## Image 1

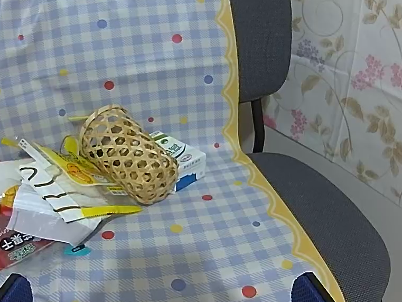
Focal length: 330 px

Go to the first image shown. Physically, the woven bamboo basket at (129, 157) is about 15.7 centimetres in length.
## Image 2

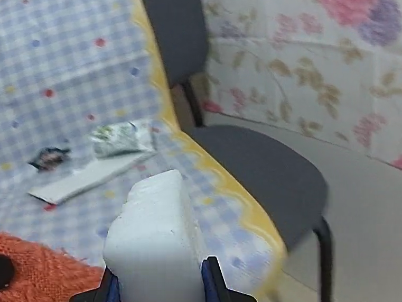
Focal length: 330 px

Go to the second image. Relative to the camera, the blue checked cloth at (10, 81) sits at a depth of 52.3 centimetres.
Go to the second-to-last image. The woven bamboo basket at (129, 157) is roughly 7.9 centimetres across.
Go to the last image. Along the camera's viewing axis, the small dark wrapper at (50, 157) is 55.0 centimetres out.
